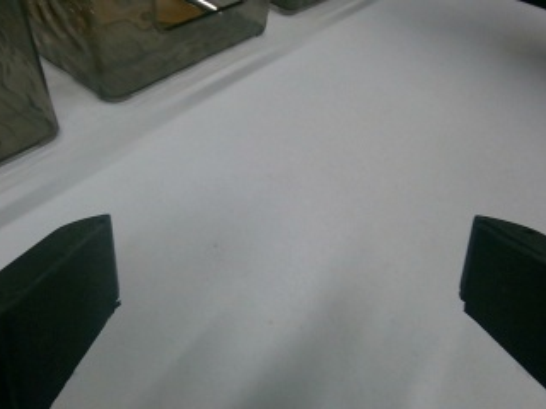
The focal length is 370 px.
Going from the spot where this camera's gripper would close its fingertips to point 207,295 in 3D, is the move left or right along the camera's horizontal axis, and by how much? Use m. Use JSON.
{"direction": "left", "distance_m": 0.030}

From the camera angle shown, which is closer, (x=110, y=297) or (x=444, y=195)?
(x=110, y=297)

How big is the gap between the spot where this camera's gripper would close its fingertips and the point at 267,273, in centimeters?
4.7

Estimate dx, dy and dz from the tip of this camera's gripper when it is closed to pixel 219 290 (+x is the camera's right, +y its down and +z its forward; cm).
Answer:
(-2.5, 2.7, 3.2)

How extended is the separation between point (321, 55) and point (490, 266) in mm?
241

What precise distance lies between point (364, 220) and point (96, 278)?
0.445 feet

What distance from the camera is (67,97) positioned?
0.656 feet

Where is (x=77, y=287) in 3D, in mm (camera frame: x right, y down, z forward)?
(-38, 16, 70)

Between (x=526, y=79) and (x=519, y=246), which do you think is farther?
(x=526, y=79)

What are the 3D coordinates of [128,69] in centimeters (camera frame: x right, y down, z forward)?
(-7.8, -7.4, 19.7)

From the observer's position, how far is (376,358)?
14.1cm

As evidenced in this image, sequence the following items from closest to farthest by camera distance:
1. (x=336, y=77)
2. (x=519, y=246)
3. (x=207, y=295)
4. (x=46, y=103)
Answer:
(x=519, y=246) < (x=207, y=295) < (x=46, y=103) < (x=336, y=77)

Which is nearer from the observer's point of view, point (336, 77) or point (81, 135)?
point (81, 135)

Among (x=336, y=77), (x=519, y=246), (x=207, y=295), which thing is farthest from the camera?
(x=336, y=77)

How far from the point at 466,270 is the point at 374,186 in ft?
0.39

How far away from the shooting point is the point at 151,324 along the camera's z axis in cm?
13.2

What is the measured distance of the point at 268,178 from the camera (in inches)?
7.50

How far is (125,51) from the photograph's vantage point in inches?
7.46

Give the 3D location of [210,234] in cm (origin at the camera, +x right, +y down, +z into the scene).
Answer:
(-2.8, 1.3, 16.2)

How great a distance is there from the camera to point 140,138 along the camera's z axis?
19.1cm

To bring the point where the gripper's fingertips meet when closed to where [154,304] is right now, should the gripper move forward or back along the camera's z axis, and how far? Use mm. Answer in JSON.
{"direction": "forward", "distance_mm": 24}

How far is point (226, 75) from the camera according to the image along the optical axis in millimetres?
242

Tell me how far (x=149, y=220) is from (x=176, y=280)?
3.2 centimetres

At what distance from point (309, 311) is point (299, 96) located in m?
0.15

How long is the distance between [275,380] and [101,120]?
15.6 centimetres

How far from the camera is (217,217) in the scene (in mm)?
169

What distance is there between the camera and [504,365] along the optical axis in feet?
0.49
